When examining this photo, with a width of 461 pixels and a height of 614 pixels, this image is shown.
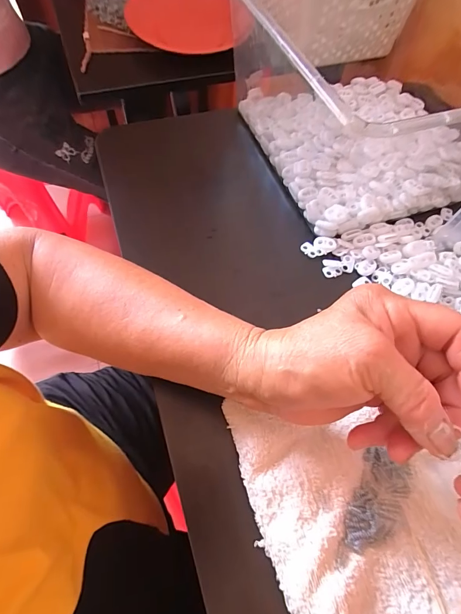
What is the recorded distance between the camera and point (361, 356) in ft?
0.555

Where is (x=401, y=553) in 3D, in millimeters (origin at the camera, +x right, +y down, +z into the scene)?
(109, 158, 222)

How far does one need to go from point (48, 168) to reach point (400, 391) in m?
0.824

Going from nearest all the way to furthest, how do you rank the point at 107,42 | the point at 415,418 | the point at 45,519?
1. the point at 415,418
2. the point at 45,519
3. the point at 107,42

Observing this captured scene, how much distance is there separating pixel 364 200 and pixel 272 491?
0.947 ft

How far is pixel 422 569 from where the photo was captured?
21.8 cm

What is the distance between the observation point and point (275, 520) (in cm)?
22.7

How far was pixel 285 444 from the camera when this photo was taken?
0.802 feet

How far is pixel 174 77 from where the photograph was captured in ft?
1.654

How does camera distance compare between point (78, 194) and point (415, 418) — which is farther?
point (78, 194)

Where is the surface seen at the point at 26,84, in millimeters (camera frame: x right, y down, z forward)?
(-402, -440, 683)

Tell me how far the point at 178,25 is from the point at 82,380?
65.9 cm

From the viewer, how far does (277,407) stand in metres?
0.202

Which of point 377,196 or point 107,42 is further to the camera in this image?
point 107,42

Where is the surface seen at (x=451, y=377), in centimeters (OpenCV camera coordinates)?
(12.3, 3.9, 19.0)

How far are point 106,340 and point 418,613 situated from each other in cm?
25.8

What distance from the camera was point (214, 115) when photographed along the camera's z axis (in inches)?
18.13

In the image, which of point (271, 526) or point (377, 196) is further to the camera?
point (377, 196)

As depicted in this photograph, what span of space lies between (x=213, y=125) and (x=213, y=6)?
34.2 cm

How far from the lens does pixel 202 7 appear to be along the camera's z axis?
2.024ft

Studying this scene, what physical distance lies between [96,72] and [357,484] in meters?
0.625

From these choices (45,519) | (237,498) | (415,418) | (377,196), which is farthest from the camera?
(377,196)

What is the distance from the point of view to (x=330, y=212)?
0.351 meters
